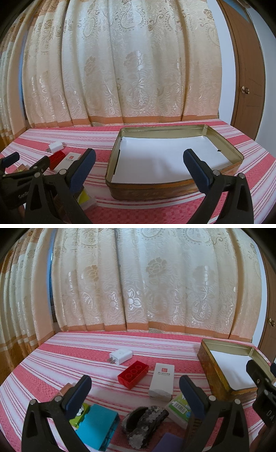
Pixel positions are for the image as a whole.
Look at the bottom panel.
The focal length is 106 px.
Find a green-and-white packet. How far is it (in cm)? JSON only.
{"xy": [179, 408], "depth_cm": 12.3}
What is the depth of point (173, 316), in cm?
37.5
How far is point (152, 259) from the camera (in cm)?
29.2
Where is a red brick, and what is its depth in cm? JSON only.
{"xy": [133, 377], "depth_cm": 19.7}
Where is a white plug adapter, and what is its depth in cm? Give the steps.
Location: (121, 356)
Endpoints: (108, 360), (131, 351)
Span in pixels = sqrt((131 - 108)**2 + (360 - 351)**2) = 25 px
Actual span ~ 6.3 cm
Depth = focal length * actual span / span in pixels = 106 * 6.3 / 25 = 26.7 cm
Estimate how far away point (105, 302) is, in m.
0.38
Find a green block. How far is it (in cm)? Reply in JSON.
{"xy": [80, 414], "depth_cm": 10.6}
